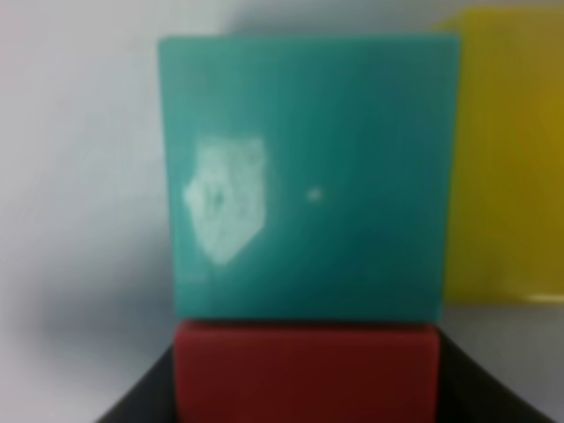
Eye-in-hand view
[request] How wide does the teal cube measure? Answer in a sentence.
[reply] I'd say 4.5 centimetres.
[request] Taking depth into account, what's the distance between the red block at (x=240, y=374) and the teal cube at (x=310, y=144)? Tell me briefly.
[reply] Somewhere around 4.1 centimetres.
